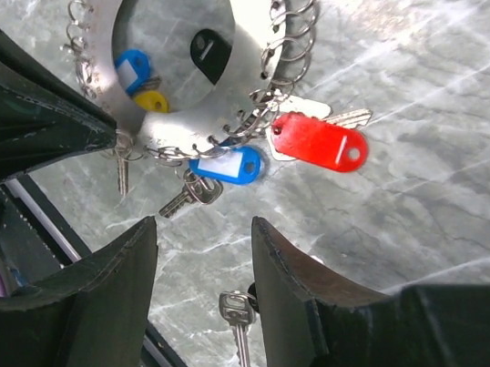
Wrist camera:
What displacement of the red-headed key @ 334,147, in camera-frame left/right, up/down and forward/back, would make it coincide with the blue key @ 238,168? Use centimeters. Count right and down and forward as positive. -4.5, 0.9, 2.5
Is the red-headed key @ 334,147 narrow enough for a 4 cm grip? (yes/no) Yes
